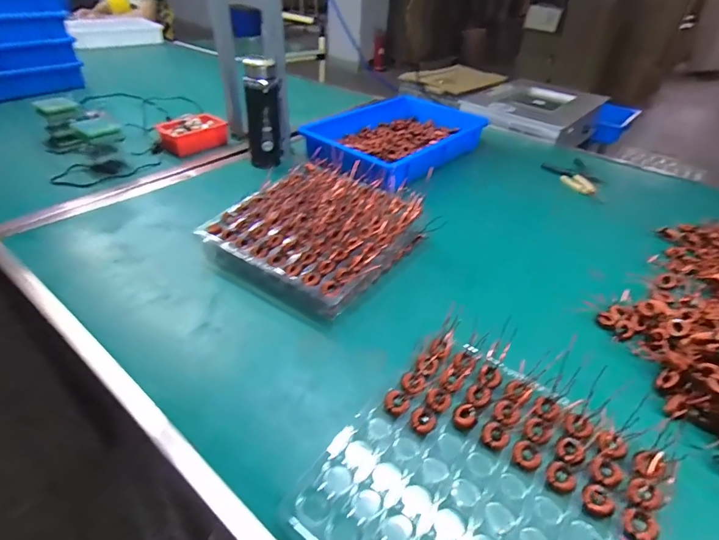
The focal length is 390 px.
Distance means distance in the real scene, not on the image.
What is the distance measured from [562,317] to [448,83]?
1.25m

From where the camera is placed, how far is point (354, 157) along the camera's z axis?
75.7 cm

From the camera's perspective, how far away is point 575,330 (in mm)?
547

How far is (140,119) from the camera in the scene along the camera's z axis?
106.3 centimetres

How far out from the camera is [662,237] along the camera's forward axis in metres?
0.77

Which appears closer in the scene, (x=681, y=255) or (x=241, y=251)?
(x=241, y=251)

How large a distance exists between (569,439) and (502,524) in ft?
0.39

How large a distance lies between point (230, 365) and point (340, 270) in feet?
0.63

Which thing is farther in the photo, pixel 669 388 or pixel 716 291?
pixel 716 291

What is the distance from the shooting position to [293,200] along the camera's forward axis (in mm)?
685

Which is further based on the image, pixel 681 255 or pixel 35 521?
pixel 35 521

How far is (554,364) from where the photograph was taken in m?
0.46

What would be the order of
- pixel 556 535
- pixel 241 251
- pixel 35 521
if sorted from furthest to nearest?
pixel 35 521 > pixel 241 251 > pixel 556 535

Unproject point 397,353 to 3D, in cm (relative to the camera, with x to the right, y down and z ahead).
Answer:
(5.0, 11.0, 51.7)

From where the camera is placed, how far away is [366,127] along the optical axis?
110.7 centimetres

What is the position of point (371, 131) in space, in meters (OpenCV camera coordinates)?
(0.033, -0.385, 1.089)

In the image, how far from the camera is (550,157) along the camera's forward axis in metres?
1.04

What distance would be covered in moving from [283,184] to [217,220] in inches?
5.21

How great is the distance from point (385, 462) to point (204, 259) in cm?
42.4

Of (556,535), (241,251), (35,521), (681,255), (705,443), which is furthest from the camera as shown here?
(35,521)

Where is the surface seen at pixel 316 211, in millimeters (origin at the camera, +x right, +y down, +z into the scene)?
(-73, -100, 668)

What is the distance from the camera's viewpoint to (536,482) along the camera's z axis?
384 millimetres

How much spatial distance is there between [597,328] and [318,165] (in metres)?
0.55
